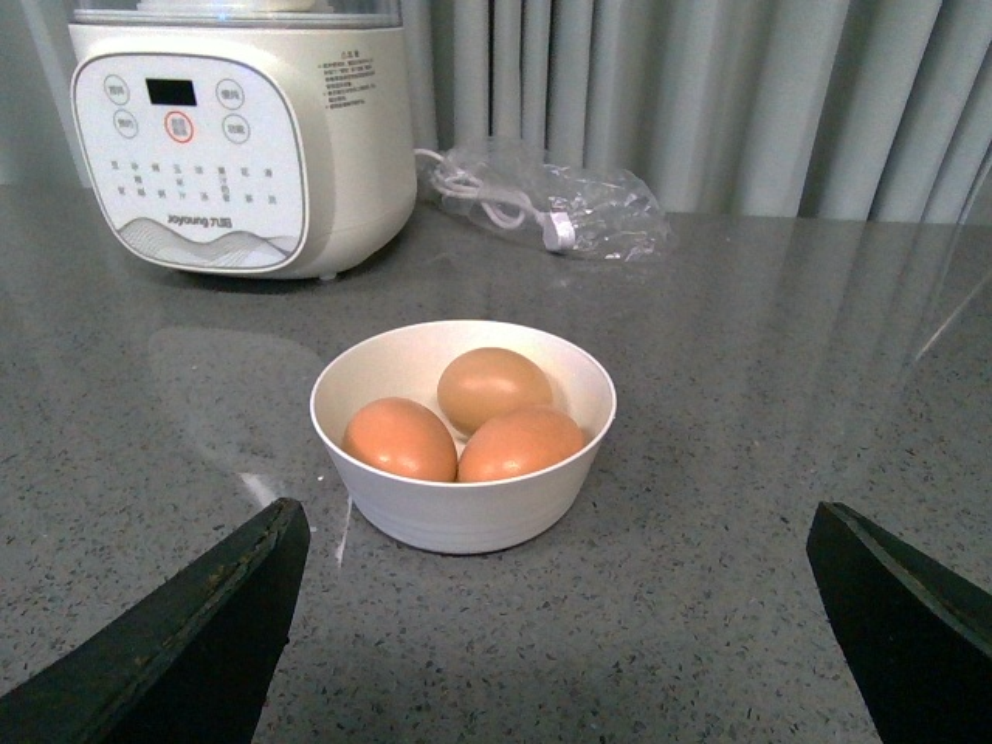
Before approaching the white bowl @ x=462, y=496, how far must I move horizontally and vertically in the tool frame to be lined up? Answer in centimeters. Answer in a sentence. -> The in-plane displacement from the gripper axis to the white bowl @ x=462, y=496 amounts to 1.9 centimeters left and 6.2 centimeters down.
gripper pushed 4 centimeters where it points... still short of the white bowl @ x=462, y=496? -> yes
